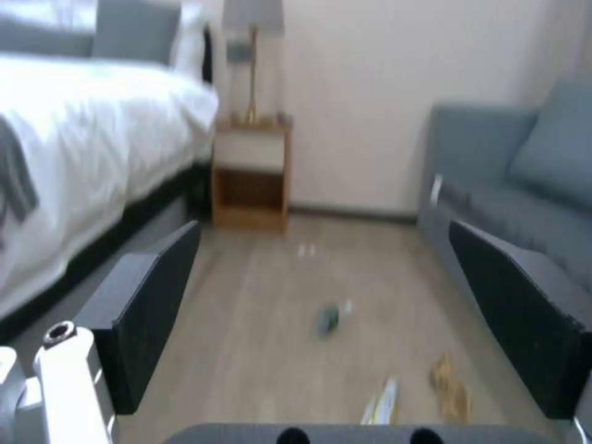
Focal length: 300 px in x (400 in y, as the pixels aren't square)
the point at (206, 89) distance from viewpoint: 1.3 m
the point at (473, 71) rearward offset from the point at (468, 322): 0.6 m
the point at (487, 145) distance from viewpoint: 1.6 m
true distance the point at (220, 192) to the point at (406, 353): 1.2 m
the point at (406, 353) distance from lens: 1.0 m
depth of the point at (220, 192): 1.7 m
